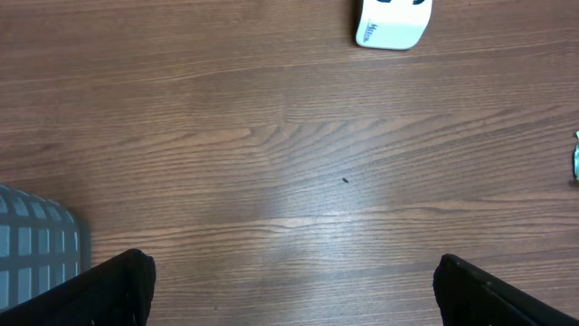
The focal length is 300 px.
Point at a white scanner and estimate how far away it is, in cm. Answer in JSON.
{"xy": [394, 19], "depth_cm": 38.1}
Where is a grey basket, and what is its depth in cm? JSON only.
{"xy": [45, 239], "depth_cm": 26.0}
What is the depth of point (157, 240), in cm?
35.8
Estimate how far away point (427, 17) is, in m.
0.379
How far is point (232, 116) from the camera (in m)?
0.400
